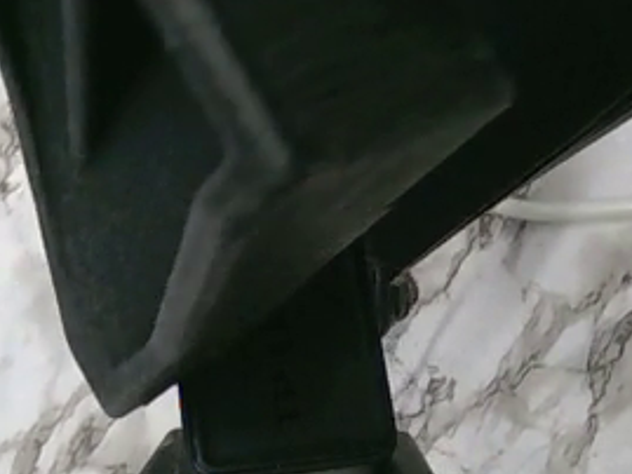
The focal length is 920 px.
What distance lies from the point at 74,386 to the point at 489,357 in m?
0.209

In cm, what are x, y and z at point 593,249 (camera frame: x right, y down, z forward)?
(10.6, 0.5, 34.9)

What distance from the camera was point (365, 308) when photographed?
0.120 metres

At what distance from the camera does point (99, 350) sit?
111 mm

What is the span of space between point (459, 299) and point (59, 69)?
0.969 ft

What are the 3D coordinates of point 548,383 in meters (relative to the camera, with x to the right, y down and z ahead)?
(0.089, 0.056, 0.346)

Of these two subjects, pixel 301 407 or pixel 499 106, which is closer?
pixel 499 106

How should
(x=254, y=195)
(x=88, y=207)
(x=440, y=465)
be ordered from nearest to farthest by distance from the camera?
(x=254, y=195) < (x=88, y=207) < (x=440, y=465)

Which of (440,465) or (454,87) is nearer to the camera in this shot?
(454,87)

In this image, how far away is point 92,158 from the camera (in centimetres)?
9.2

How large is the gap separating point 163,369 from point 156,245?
21 millimetres

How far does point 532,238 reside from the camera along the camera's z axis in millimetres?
360

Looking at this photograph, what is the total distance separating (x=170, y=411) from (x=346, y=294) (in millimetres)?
316

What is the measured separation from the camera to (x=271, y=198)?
57 mm

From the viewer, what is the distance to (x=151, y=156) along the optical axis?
0.080m

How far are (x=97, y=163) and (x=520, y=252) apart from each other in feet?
0.945

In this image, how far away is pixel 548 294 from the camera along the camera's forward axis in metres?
0.353

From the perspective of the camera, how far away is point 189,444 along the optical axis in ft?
0.360

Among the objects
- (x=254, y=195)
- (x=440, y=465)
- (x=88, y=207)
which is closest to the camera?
(x=254, y=195)

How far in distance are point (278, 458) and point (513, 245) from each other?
10.58 inches

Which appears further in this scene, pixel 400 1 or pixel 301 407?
pixel 301 407

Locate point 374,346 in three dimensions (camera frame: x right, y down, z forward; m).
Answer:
(0.008, 0.014, 0.118)

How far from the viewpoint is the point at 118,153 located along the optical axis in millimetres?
87
